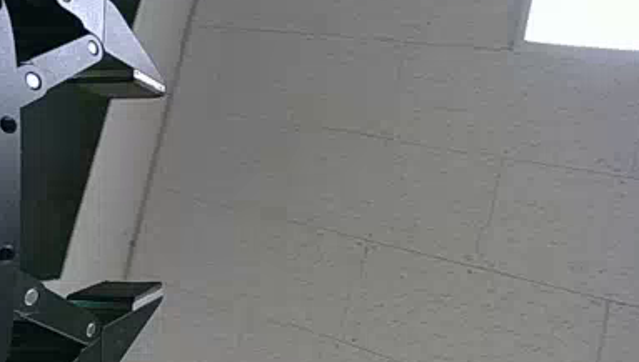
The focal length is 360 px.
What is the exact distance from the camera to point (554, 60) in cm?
93.6

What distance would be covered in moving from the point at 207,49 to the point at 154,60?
0.600ft

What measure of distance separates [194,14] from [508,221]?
1.229m

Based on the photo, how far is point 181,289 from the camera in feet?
3.797

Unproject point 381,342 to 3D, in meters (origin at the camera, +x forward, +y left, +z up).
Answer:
(0.959, -0.167, -0.438)

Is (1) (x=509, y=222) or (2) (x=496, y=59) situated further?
(2) (x=496, y=59)

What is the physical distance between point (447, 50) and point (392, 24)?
0.606ft

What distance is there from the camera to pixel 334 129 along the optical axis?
1.086 metres

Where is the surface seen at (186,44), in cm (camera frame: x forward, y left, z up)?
(129.3, 47.5, 48.7)

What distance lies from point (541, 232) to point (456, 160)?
0.274 m

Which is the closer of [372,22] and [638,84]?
[638,84]

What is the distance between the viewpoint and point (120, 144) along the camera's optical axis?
3.672 ft

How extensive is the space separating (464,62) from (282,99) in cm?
54.5

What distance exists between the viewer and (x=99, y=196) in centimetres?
107.4

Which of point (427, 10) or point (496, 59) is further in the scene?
point (427, 10)

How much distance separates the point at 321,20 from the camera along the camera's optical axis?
115.0cm

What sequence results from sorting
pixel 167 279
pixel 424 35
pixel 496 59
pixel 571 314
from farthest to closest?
pixel 167 279, pixel 424 35, pixel 496 59, pixel 571 314

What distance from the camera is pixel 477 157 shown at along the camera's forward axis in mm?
957

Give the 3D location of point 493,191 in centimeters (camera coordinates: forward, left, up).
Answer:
(93.6, -45.4, -2.6)

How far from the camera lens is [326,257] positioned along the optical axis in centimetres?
103.7

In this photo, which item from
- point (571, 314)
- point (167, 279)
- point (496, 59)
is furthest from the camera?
point (167, 279)

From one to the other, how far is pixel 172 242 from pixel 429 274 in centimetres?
81.8

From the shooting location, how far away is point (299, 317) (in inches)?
40.67
